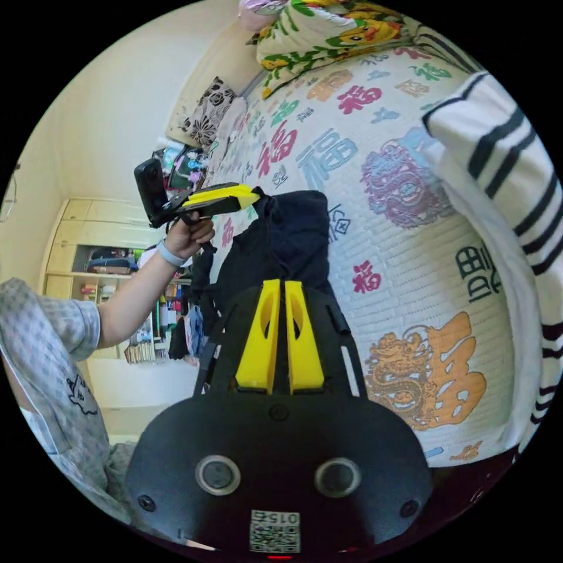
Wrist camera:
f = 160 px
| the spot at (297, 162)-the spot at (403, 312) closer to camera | spot at (403, 312) |
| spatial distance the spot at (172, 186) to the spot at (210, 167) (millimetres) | 930 |
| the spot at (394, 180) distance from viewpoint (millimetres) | 203 |
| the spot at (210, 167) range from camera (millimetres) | 1221 |
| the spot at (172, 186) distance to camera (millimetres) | 1677 |
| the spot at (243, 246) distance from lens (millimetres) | 574 |
